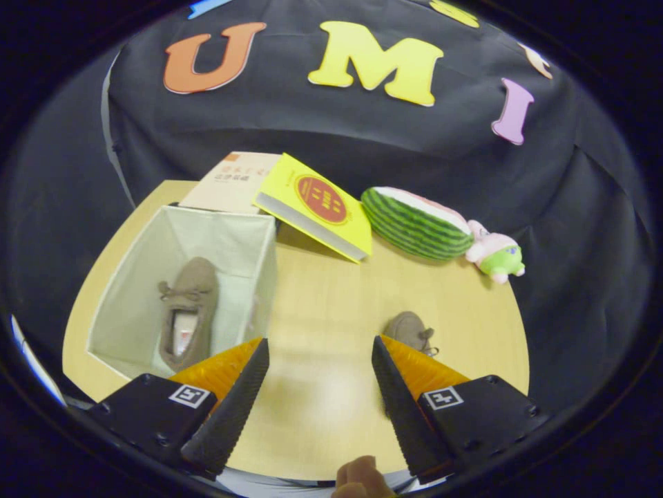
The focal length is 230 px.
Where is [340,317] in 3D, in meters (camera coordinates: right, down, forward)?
(0.016, 0.140, 0.387)

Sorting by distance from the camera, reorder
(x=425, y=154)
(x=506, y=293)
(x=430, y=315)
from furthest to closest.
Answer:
1. (x=425, y=154)
2. (x=506, y=293)
3. (x=430, y=315)

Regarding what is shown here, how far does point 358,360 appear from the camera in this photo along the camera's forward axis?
0.333m

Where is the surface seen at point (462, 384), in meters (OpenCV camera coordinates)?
(0.057, 0.064, 0.067)

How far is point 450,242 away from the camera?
18.09 inches

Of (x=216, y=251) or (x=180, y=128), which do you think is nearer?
(x=216, y=251)

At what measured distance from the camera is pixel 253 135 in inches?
22.30

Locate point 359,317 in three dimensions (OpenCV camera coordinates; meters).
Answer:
(0.052, 0.142, 0.395)

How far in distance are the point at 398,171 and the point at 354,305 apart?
1.698 feet

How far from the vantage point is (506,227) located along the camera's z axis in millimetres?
826

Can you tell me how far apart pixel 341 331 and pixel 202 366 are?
305 mm

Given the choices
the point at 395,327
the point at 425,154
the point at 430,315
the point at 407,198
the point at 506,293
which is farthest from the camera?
the point at 425,154

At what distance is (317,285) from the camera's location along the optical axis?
1.412 feet

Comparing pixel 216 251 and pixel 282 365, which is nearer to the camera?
pixel 282 365

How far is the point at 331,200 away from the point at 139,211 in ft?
1.875

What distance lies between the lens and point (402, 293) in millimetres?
456

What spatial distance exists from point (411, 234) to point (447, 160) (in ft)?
1.316

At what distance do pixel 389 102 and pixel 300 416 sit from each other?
0.829m

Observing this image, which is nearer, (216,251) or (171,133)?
(216,251)

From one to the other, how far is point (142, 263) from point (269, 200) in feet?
0.793

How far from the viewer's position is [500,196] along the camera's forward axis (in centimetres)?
71.4

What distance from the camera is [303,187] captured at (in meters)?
0.448

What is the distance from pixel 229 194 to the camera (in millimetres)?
409
